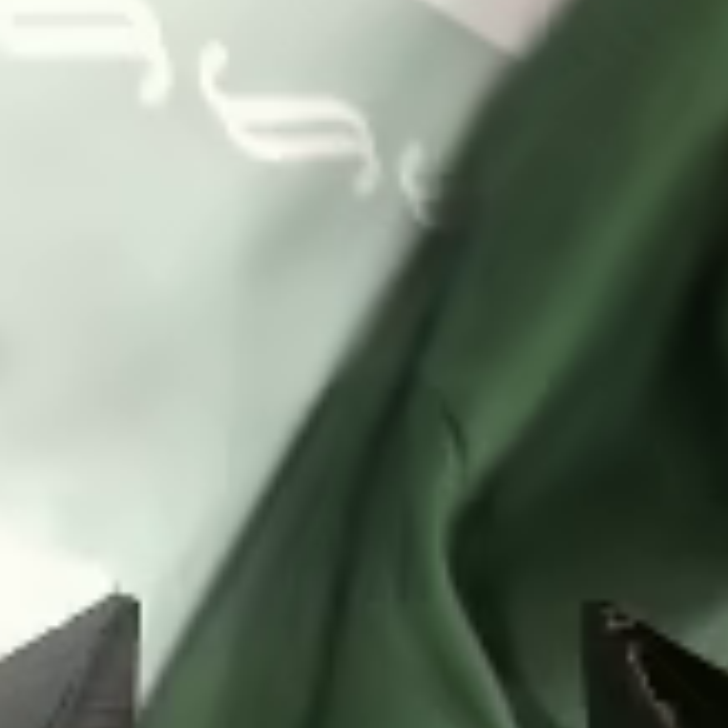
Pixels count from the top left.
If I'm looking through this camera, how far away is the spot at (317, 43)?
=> about 17.3 cm
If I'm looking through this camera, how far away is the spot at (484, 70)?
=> about 19.5 cm
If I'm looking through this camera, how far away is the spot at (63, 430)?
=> about 17.8 cm
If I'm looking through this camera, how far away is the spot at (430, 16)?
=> about 18.3 cm
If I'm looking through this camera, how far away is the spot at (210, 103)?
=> about 16.7 cm
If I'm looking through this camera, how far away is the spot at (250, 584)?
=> about 21.6 cm
